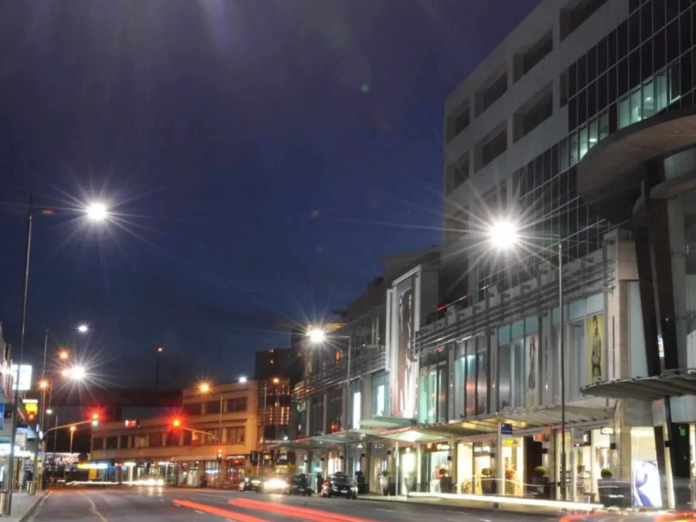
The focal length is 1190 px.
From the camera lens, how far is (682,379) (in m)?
44.2

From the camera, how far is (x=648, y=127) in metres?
45.0

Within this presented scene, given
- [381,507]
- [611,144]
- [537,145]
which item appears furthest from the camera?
[537,145]

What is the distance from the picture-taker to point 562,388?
50.3 m

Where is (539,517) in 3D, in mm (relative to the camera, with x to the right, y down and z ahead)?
(7191, 9650, 44719)

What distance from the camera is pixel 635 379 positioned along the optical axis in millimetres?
45903

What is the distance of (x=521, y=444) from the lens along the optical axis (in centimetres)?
6679

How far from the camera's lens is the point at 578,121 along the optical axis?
201 ft

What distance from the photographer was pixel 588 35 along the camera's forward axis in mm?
60715

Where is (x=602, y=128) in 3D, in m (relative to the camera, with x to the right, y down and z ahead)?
(12.52, -6.53, 57.85)

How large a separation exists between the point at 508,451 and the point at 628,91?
23.1m

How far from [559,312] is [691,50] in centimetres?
1352

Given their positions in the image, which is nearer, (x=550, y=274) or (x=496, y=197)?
(x=550, y=274)

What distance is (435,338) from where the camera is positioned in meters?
78.3

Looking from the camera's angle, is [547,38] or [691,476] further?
[547,38]

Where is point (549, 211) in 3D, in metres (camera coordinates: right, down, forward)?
(11.10, -2.72, 65.08)

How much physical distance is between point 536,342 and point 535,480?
24.0 ft

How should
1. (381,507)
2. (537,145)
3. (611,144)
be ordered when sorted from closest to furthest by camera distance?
1. (611,144)
2. (381,507)
3. (537,145)

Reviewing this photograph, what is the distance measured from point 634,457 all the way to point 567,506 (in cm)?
426

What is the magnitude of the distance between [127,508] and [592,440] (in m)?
21.5

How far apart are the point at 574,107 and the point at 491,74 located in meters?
17.2

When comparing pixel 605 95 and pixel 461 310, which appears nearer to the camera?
pixel 605 95

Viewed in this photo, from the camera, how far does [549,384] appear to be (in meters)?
60.3
